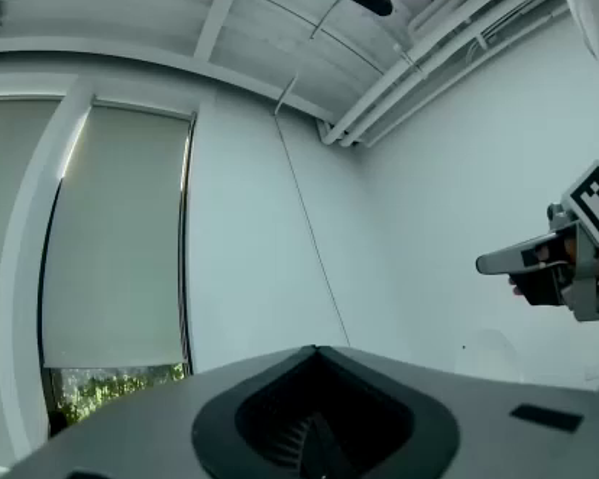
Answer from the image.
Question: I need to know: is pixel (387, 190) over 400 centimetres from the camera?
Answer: No.

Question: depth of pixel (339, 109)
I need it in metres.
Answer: I'd say 1.882 metres.

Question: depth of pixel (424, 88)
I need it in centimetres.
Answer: Its depth is about 142.4 centimetres.

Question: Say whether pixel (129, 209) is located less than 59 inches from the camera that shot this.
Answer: Yes.

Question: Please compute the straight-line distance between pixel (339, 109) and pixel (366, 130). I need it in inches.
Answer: Close to 13.3 inches.

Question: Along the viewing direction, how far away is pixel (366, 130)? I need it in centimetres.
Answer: Depth: 189.6 centimetres.

